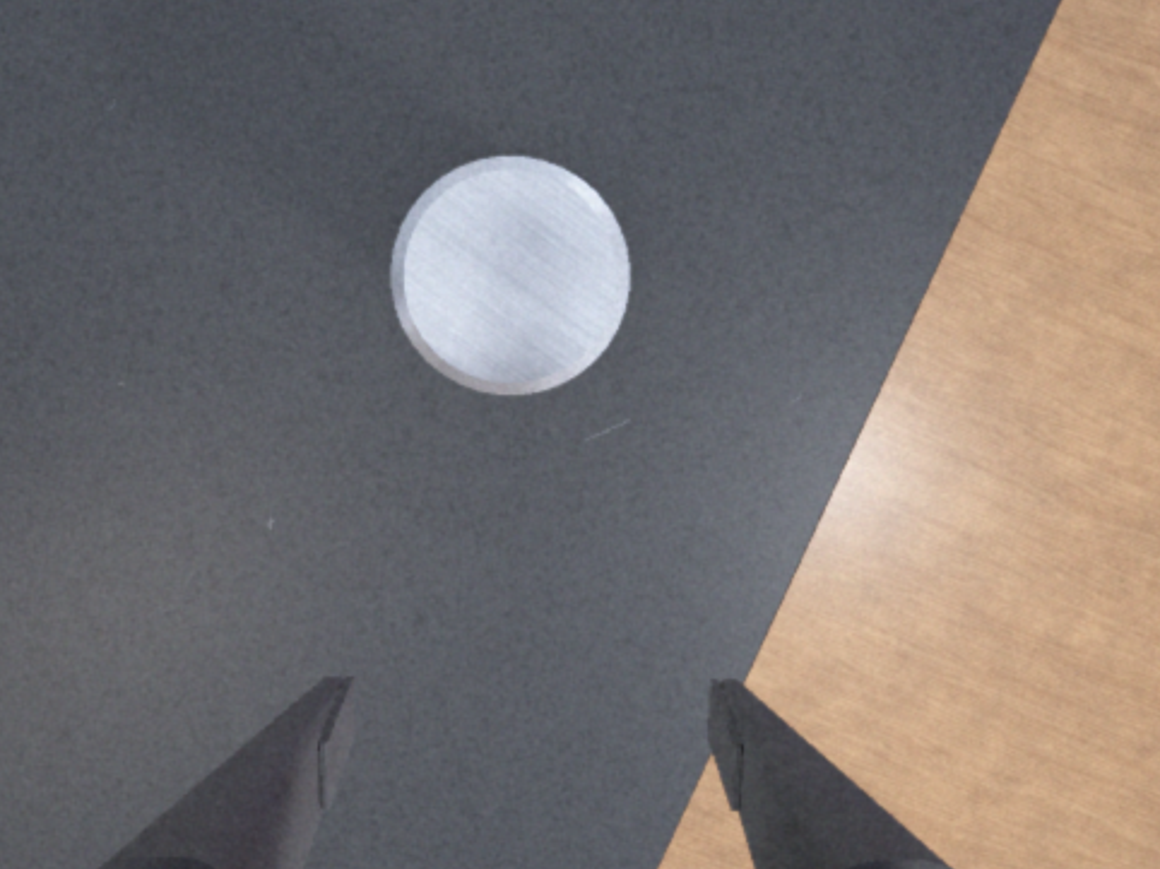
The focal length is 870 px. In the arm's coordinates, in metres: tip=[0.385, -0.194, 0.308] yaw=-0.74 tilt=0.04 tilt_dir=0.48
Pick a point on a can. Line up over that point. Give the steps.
Can: at (511, 275)
Spot straight below the gripper: (528, 440)
Error right in the image ~ -0.006 m
Error up in the image ~ 0.073 m
Image right, in the arm's axes = (cos(yaw), sin(yaw)) = (cos(-0.74), sin(-0.74)) = (0.738, -0.674)
Image up, in the arm's axes = (-sin(yaw), cos(yaw)) = (0.674, 0.738)
Move = error right * image right + error up * image up = -0.006 * (0.738, -0.674) + 0.073 * (0.674, 0.738) = (0.045, 0.058) m
New position = tip + move = (0.385, -0.194) + (0.045, 0.058) = (0.430, -0.136) m
Distance to move = sqrt(0.045**2 + 0.058**2) = 0.073 m
Lined up already (within 0.02 m)? 0.073 >= 0.02, so no
